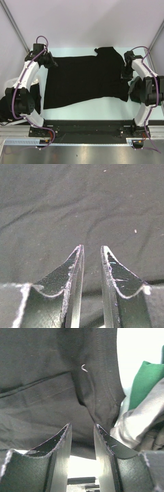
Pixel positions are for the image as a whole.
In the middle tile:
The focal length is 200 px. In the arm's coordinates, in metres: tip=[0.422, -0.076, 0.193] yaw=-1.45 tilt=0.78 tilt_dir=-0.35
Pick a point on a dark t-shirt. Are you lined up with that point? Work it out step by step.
Dark t-shirt: pixel (82, 180)
Going straight down, the gripper lands at: (45, 217)
Gap right in the picture ~ 0.062 m
Gap up in the picture ~ 0.057 m
Picture right, in the arm's axes = (cos(yaw), sin(yaw)) = (cos(-1.45), sin(-1.45)) = (0.121, -0.993)
Picture up, in the arm's axes = (-sin(yaw), cos(yaw)) = (0.993, 0.121)
Move = gap right * picture right + gap up * picture up = 0.062 * (0.121, -0.993) + 0.057 * (0.993, 0.121) = (0.064, -0.055) m
Target = tip + move = (0.422, -0.076) + (0.064, -0.055) = (0.486, -0.131) m
Distance to move = sqrt(0.064**2 + (-0.055)**2) = 0.084 m
Lined up (within 0.02 m)? 0.084 >= 0.02, so no
